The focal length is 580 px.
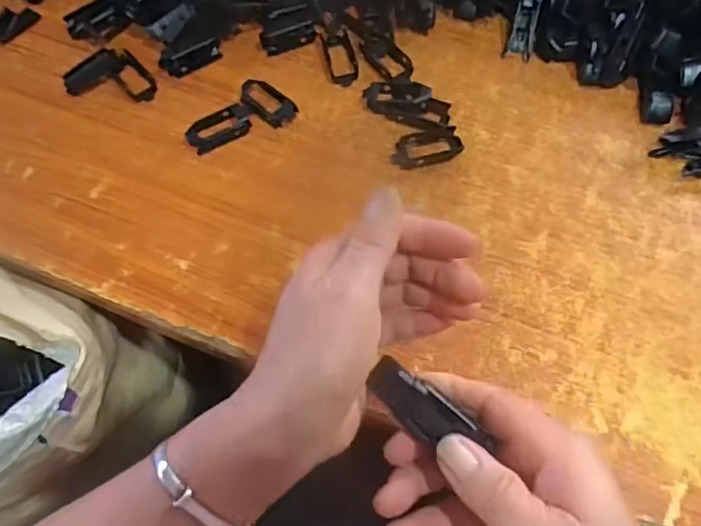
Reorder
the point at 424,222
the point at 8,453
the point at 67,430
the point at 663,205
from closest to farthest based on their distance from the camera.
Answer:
1. the point at 424,222
2. the point at 8,453
3. the point at 67,430
4. the point at 663,205

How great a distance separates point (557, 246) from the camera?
388mm

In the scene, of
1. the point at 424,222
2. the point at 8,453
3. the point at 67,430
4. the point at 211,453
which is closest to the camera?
the point at 211,453

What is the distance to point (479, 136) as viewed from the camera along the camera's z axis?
0.428 metres

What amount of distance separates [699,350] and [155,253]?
1.168 feet

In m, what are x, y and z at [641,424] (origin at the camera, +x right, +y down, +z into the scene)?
(0.169, 0.094, 0.335)

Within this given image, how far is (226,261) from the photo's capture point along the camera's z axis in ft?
1.288

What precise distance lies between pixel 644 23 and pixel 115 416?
1.592 feet

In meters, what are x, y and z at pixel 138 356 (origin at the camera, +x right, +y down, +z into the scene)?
(-0.173, 0.076, 0.470)

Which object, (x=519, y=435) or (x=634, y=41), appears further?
(x=634, y=41)

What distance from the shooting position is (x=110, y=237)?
40.2 centimetres

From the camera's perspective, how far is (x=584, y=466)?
242 millimetres

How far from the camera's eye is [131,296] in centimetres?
38.1

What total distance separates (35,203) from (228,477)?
0.281 meters

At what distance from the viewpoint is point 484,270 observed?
38.1 cm

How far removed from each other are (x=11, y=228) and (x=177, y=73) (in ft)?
0.569

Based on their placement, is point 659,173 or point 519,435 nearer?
point 519,435

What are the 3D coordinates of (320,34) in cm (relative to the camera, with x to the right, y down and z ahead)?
(-2.5, -18.9, 47.6)

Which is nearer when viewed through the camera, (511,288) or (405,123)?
(511,288)

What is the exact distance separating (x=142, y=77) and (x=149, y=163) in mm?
83

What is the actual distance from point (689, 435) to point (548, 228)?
15.0cm

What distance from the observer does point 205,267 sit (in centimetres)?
39.0

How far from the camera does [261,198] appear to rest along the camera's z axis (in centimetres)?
41.8
